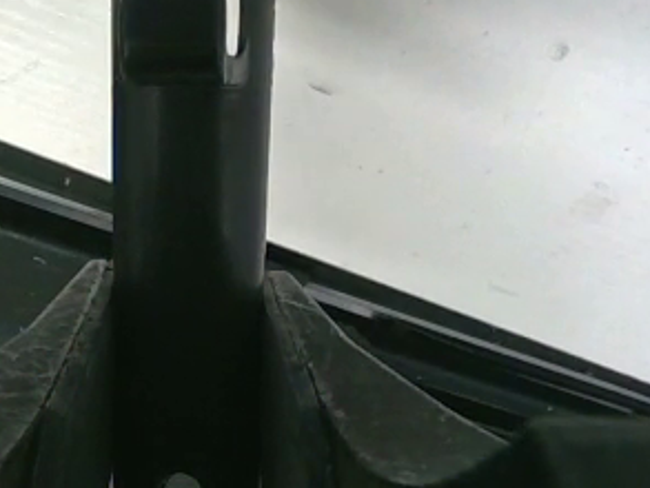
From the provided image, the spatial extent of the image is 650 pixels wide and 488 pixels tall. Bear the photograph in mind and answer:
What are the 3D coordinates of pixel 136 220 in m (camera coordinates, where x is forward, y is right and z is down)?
(0.120, -0.026, -0.003)

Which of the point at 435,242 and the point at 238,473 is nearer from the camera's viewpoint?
the point at 238,473

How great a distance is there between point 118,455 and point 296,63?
0.115m

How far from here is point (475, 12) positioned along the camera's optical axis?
203 mm

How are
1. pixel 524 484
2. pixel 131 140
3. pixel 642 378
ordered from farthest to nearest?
pixel 642 378 → pixel 131 140 → pixel 524 484

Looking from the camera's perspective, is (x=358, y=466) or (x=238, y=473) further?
(x=238, y=473)

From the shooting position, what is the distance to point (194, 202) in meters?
0.120

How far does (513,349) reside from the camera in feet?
1.006

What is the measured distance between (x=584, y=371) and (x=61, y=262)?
180mm

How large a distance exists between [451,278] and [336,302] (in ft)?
0.122

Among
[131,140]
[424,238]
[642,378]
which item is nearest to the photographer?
[131,140]

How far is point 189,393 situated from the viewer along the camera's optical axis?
126 mm

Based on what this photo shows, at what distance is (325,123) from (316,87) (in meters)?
0.012

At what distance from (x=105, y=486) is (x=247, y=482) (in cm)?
2.3

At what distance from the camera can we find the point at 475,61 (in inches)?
8.42

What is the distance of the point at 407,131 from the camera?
0.230 m

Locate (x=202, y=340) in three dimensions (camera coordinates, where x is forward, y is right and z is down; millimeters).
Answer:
(125, -18, 14)

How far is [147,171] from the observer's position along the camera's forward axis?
11.8cm

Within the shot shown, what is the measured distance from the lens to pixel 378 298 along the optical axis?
284 mm

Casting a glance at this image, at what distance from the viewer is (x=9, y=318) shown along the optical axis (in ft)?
0.929

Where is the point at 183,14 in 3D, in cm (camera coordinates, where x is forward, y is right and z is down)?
(10.4, -1.7, -2.8)

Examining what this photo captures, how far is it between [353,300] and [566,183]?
0.076 m

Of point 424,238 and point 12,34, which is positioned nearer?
point 12,34
